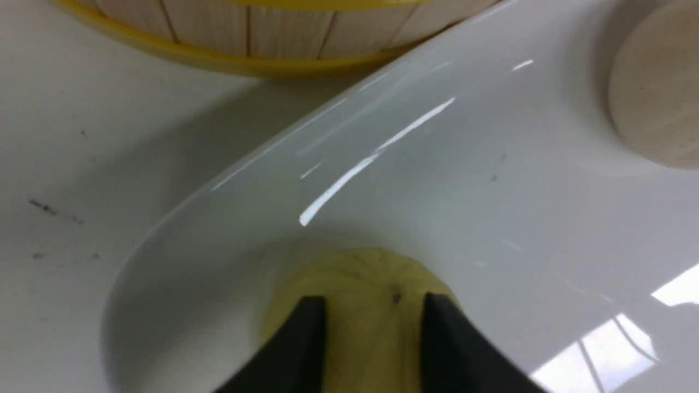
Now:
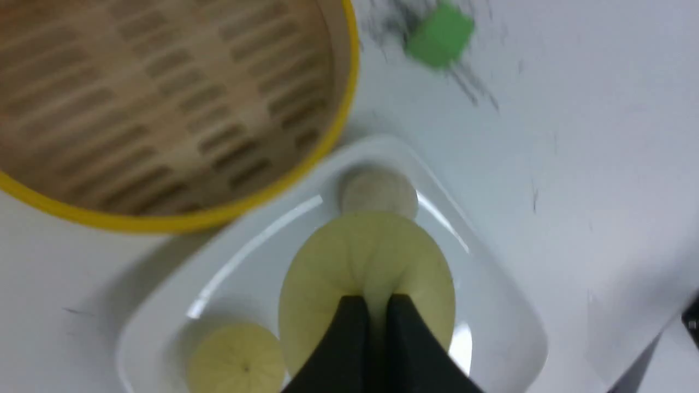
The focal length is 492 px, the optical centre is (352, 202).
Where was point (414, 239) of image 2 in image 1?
moved
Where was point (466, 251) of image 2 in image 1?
out of view
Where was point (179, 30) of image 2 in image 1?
out of view
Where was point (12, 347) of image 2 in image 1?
out of view
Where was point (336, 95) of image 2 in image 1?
out of view
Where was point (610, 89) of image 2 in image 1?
out of view
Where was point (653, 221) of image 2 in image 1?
out of view
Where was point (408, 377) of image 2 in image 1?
on the gripper
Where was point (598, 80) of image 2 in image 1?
out of view
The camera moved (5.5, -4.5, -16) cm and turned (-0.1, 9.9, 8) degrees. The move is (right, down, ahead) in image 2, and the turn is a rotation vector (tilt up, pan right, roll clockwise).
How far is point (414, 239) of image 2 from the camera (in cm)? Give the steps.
Same point in image 1: it moved, so can't triangulate
Depth ≈ 12.1 cm
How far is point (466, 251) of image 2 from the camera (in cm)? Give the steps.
Same point in image 1: out of view, so can't triangulate
Depth ≈ 37.2 cm
